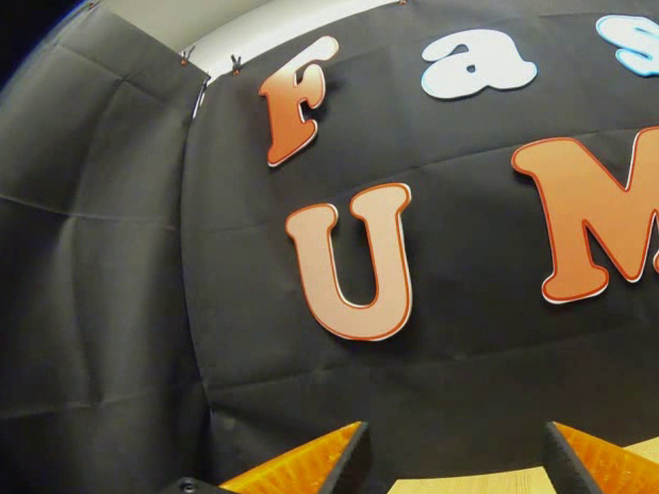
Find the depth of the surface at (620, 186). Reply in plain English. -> 16.1 inches from the camera.
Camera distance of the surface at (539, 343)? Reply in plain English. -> 19.2 inches from the camera.
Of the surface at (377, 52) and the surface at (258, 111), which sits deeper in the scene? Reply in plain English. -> Farther: the surface at (258, 111)
